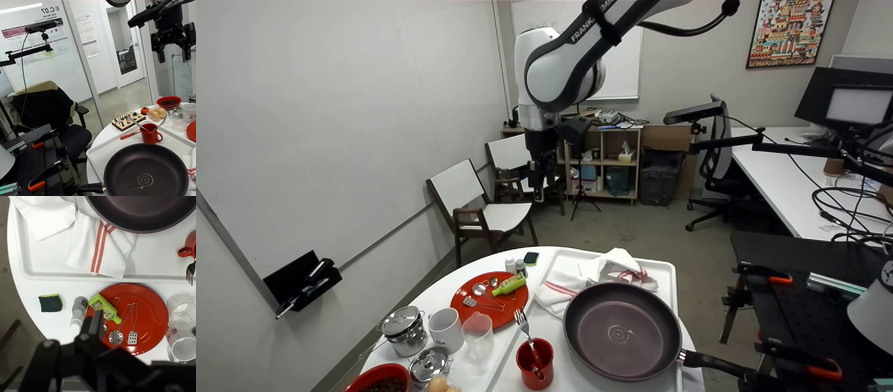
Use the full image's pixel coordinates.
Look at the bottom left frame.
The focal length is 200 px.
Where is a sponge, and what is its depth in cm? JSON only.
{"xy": [50, 303], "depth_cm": 60.9}
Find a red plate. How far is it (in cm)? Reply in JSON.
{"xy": [149, 313], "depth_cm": 60.1}
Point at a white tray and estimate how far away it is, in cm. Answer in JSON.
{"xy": [59, 277], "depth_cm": 57.0}
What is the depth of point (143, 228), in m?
0.48
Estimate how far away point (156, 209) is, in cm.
50.5
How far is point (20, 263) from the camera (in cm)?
56.1
